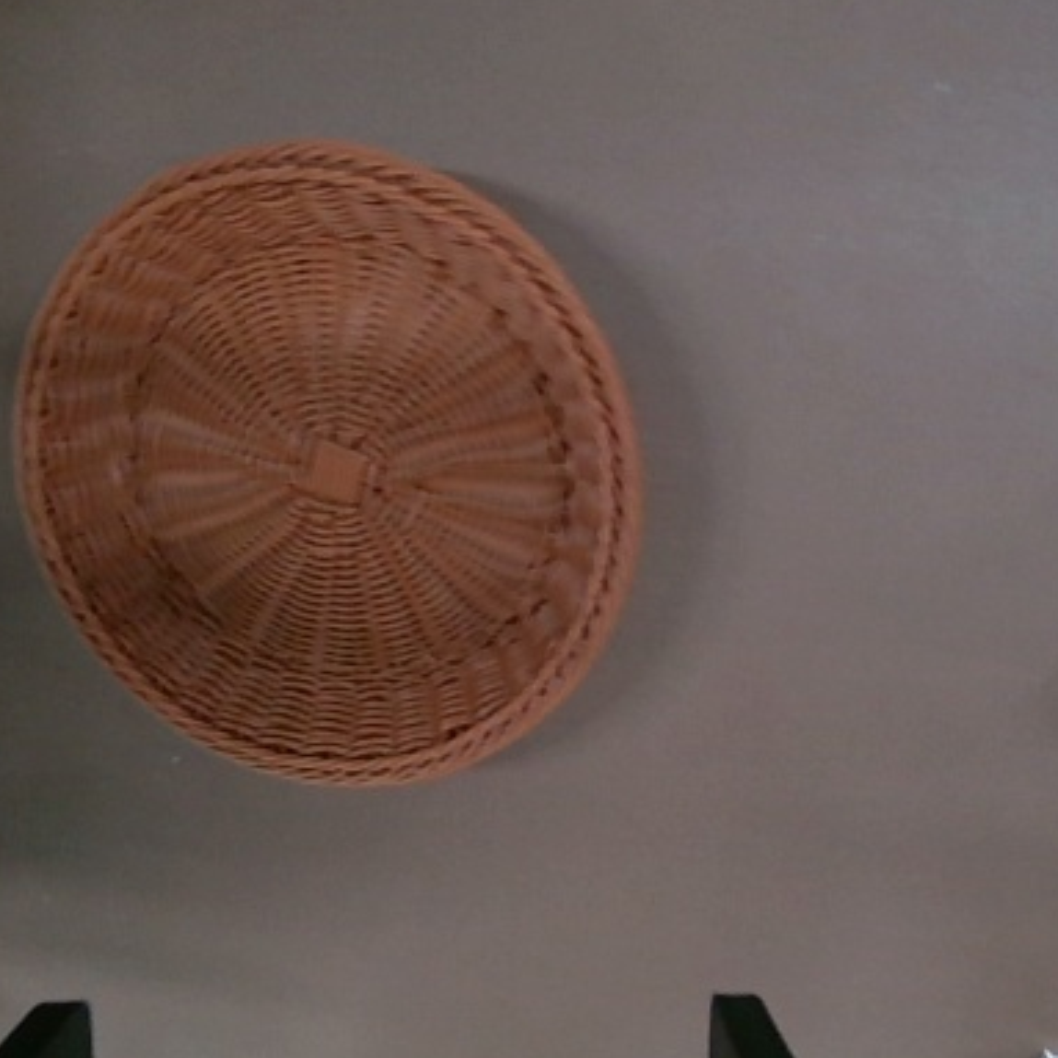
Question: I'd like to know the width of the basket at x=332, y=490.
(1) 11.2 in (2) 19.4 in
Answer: 1

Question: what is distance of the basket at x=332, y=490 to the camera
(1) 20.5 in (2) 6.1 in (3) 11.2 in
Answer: 1

